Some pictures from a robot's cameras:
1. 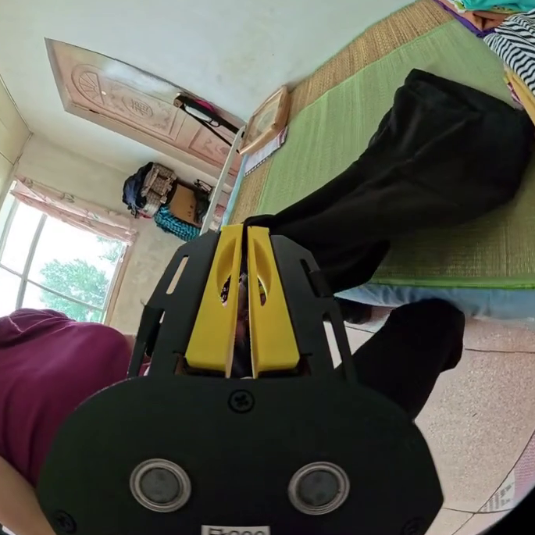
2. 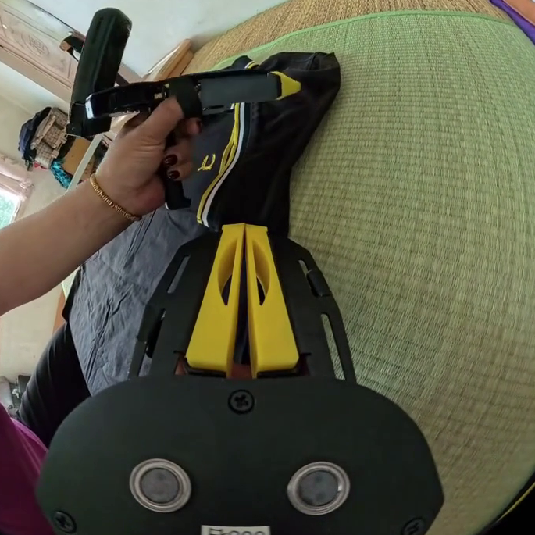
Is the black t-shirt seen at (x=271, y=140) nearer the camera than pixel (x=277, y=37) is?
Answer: yes
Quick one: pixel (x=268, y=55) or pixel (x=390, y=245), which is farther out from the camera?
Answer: pixel (x=268, y=55)
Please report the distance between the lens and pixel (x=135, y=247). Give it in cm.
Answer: 28.4
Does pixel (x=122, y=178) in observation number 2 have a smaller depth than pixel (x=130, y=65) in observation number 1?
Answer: yes
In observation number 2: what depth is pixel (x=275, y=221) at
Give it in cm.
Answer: 16.2
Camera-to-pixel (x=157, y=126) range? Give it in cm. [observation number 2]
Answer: 12.4
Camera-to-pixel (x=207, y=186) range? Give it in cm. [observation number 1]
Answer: 225.6
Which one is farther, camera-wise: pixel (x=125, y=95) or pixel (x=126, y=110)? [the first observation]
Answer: pixel (x=126, y=110)
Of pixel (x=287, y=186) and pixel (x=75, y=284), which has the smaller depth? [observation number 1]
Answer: pixel (x=287, y=186)
